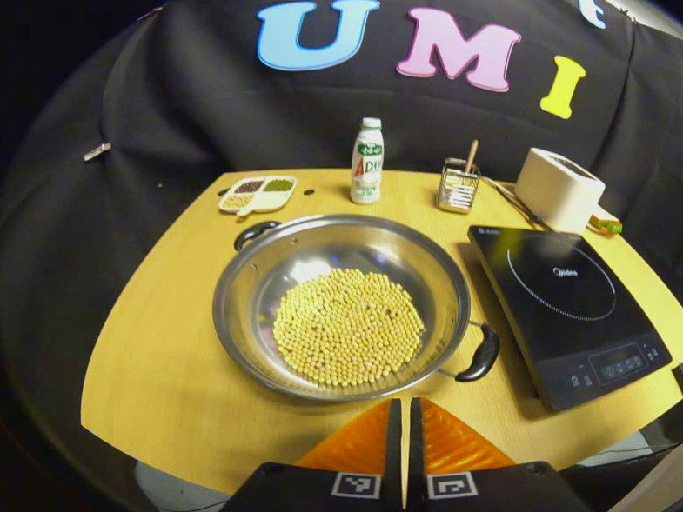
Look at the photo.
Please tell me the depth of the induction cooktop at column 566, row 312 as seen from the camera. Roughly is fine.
Roughly 10 in from the viewpoint.
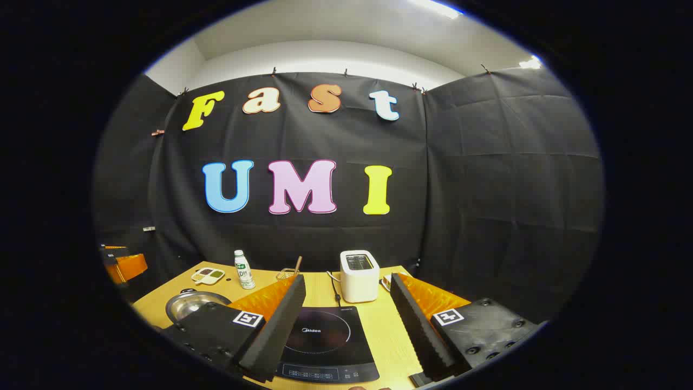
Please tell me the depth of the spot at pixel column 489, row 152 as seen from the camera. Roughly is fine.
Roughly 26 in from the viewpoint.
